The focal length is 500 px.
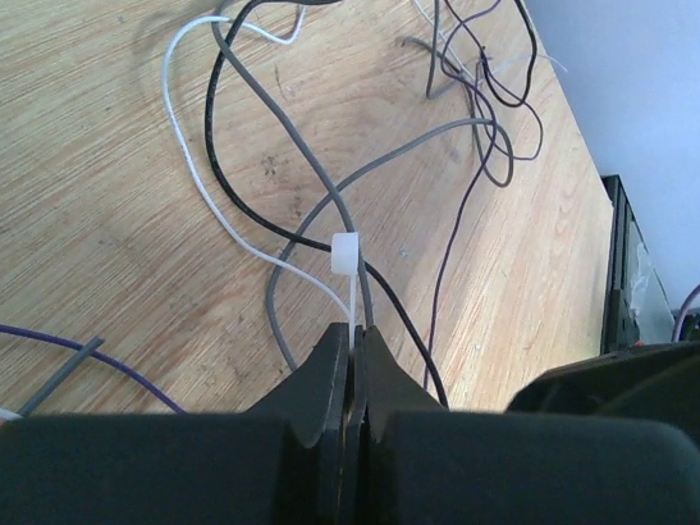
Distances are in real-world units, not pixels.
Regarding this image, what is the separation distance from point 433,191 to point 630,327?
1.210 feet

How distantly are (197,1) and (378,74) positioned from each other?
0.375 feet

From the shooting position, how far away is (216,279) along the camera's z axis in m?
0.175

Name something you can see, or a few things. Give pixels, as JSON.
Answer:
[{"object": "wires", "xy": [209, 114]}]

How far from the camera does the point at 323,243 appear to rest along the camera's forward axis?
0.711ft

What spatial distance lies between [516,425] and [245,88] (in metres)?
0.197

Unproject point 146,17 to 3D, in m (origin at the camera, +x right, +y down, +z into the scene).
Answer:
(-0.071, -0.086, 0.177)

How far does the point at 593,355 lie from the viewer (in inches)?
18.52

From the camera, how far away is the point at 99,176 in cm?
15.2

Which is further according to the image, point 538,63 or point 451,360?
point 538,63

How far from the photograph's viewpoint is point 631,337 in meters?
0.537

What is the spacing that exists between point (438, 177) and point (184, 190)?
17.8cm

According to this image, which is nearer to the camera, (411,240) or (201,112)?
(201,112)

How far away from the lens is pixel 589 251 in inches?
20.68

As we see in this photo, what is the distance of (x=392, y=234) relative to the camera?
0.261 m

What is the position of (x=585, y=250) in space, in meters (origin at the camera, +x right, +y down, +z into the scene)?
(0.242, -0.012, 0.514)

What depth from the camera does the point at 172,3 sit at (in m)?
0.187
